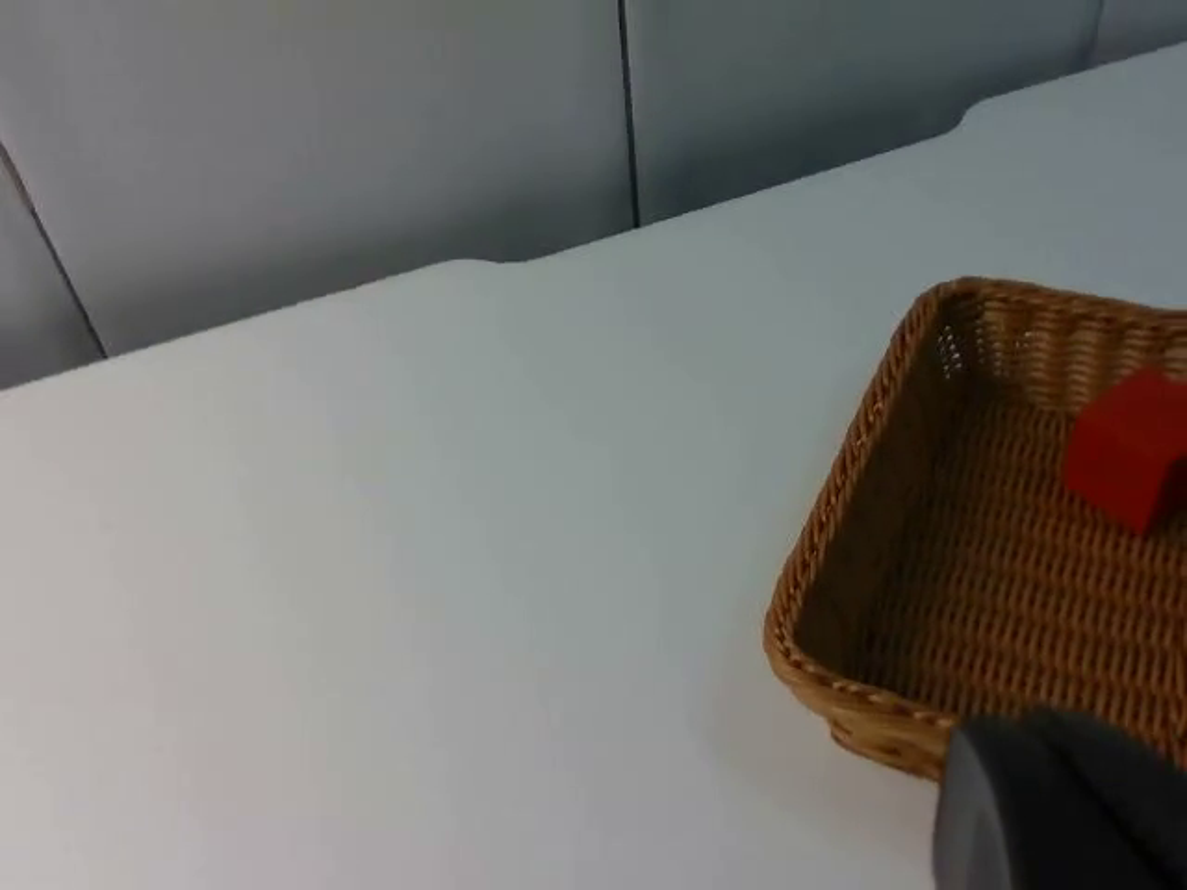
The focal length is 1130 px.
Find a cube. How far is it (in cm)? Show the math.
Location: (1130, 447)
Opposite edges: (1124, 379), (1124, 527)
Span in pixels = 527 - 379 = 148 px
Actual span: about 7.2 cm
Depth = focal length * actual span / span in pixels = 1130 * 7.2 / 148 = 55.0 cm
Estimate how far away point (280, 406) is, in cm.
70.2
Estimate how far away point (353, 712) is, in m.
0.533
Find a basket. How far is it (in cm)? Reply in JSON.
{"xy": [872, 559], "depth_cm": 53.8}
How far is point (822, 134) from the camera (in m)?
0.880
